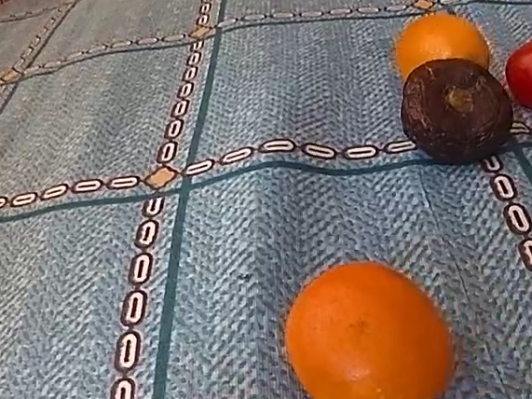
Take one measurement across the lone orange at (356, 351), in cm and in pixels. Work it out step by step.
True span ≈ 3.7 cm
Endpoints: (303, 389), (432, 300)
Apparent span = √((432 − 303)² + (389 − 300)²) = 157 px
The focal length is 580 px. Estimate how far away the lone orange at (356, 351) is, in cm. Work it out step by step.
Depth = focal length × true span ÷ apparent span = 580 × 3.7 ÷ 157 = 13.7 cm
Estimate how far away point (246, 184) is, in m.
0.202
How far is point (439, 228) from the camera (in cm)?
18.3
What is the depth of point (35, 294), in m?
0.181
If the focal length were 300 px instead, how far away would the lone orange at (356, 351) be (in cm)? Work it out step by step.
Depth = focal length × true span ÷ apparent span = 300 × 3.7 ÷ 157 = 7.1 cm
